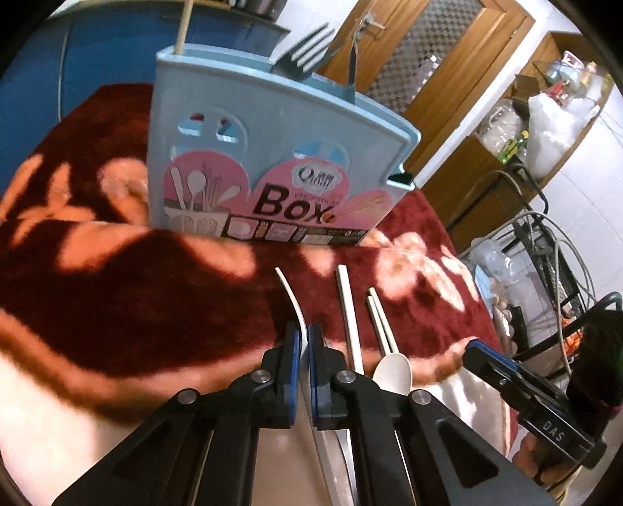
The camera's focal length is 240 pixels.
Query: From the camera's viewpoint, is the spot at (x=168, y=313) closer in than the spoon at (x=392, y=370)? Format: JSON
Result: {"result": true}
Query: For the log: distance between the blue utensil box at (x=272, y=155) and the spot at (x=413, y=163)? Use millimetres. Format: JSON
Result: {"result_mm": 1483}
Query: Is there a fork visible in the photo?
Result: Yes, a dark fork is sticking out of the top of the container.
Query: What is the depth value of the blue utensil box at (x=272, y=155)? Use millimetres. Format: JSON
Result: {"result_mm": 114}
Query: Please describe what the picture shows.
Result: A black two-fingered gripper is positioned over several utensils lying on a maroon and peach floral blanket, with a light blue utensil box behind them and a wooden door and cluttered shelves in the background.
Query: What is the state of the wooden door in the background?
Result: It appears shut.
